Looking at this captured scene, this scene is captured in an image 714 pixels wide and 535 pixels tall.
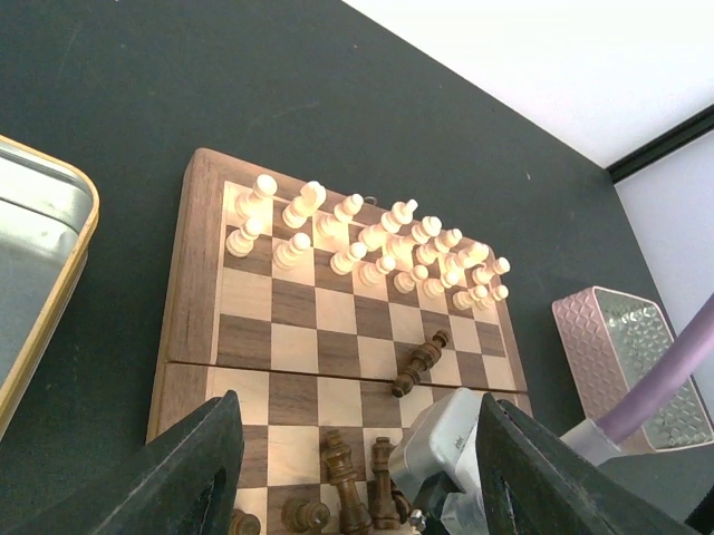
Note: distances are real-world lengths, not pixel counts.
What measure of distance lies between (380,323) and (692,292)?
0.691 m

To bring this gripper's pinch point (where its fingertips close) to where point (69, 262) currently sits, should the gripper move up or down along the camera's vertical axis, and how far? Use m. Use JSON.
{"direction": "up", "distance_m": 0.036}

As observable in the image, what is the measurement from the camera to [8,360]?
0.650 ft

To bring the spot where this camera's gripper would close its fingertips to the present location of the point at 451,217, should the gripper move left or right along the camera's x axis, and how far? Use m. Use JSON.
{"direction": "right", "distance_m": 0.096}

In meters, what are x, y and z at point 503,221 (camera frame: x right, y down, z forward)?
(0.173, -0.059, 0.520)

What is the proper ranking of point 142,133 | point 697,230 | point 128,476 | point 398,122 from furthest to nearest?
point 697,230, point 398,122, point 142,133, point 128,476

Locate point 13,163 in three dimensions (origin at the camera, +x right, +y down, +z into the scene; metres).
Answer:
(-0.154, -0.048, 0.193)

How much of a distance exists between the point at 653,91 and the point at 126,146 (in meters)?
0.804

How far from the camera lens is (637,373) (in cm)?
56.3

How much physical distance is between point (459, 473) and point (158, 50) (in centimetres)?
35.2

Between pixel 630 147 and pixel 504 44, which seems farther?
pixel 630 147

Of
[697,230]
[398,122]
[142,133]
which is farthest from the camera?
[697,230]

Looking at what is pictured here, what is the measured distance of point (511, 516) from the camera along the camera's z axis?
0.258 feet

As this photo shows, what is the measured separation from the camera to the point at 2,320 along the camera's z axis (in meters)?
0.203

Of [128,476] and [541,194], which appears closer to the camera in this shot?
[128,476]

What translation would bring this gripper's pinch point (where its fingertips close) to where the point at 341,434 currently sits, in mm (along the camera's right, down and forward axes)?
(-10, 62, 157)

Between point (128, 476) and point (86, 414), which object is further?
point (86, 414)

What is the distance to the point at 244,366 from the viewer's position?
0.237 metres

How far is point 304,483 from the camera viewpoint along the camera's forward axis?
0.751 ft

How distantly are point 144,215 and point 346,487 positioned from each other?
197mm

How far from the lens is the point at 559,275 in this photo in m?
0.545

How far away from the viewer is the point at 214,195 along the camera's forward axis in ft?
0.893

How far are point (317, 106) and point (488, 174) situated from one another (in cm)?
24.7

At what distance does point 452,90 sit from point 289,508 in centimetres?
54.7

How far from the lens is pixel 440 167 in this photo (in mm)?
488

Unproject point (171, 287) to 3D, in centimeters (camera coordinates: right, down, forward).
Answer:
(-10.4, 0.9, 24.2)

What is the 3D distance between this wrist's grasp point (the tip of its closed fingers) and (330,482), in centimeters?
15.6
